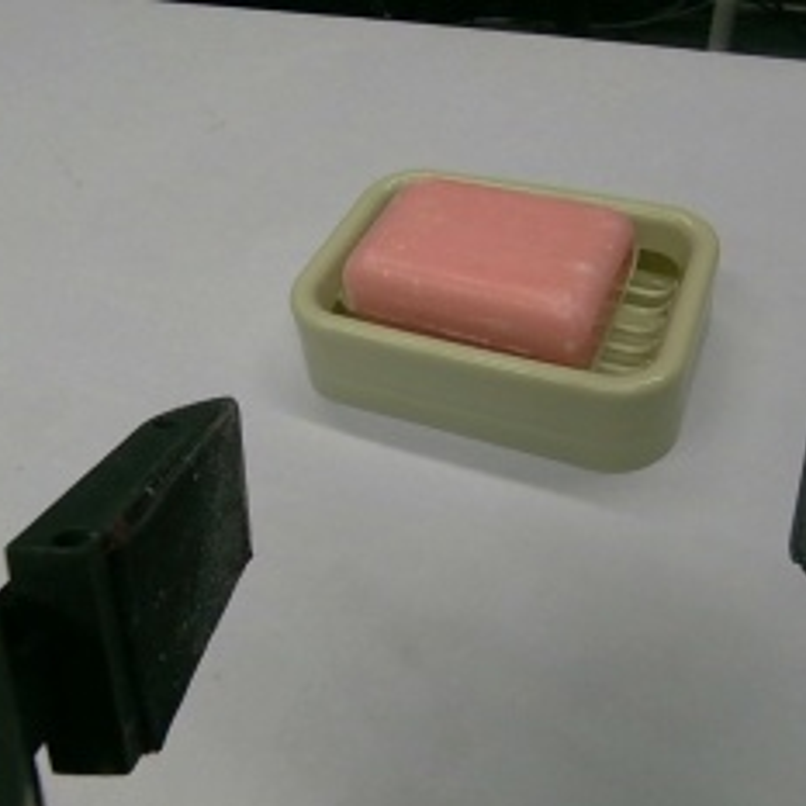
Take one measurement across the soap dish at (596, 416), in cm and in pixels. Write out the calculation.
True size: about 12.3 cm
Opposite edges: (316, 255), (697, 354)
Size in pixels = sqrt((697 - 316)^2 + (354 - 255)^2) = 394 px
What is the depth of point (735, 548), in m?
0.20
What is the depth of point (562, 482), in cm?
21.8
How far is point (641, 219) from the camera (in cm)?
24.3
